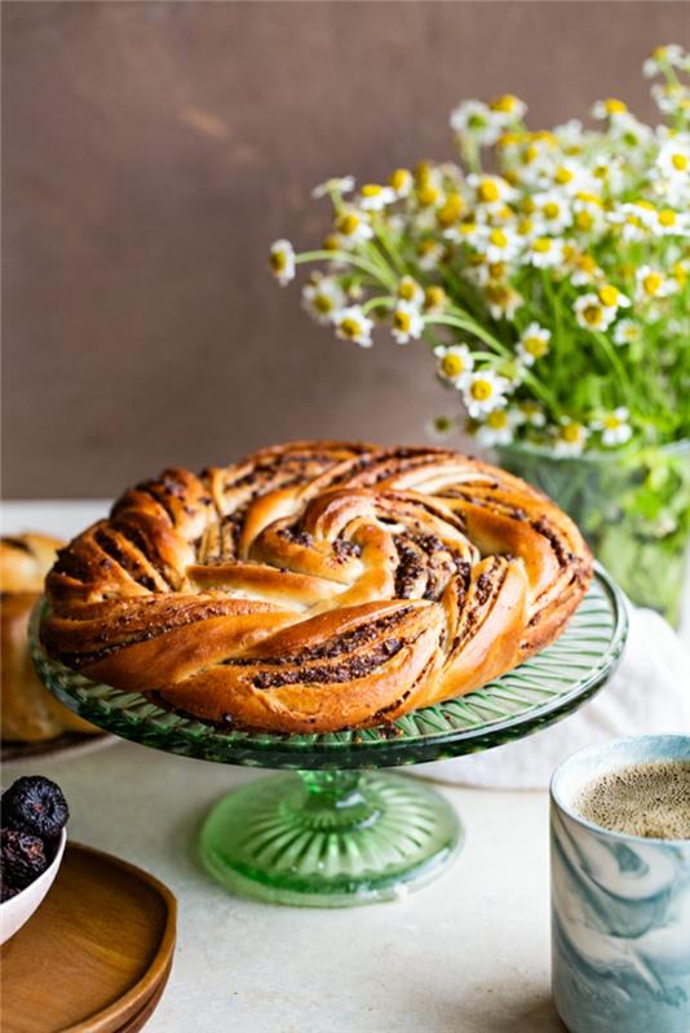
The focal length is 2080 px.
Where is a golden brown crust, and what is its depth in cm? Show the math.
Position in the image: (317, 585)
Edges: (53, 608), (588, 562)
Size in pixels = √((588 - 53)² + (608 - 562)²) = 537 px
True size ≈ 22.5 cm
Depth = focal length × true size / size in pixels = 2080 × 22.5 / 537 = 87.2 cm
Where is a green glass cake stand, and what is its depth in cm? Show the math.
Position in the image: (345, 776)
Edges: (211, 812), (614, 668)
Size in pixels = √((614 - 211)² + (812 - 668)²) = 428 px
True size ≈ 19.2 cm
Depth = focal length × true size / size in pixels = 2080 × 19.2 / 428 = 93.3 cm
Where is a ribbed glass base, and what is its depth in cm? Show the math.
Position in the image: (330, 838)
Edges: (200, 843), (461, 833)
Size in pixels = √((461 - 200)² + (843 - 833)²) = 261 px
True size ≈ 12.1 cm
Depth = focal length × true size / size in pixels = 2080 × 12.1 / 261 = 96.4 cm
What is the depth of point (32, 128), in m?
1.20
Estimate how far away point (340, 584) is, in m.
0.86
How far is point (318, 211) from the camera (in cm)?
122.0
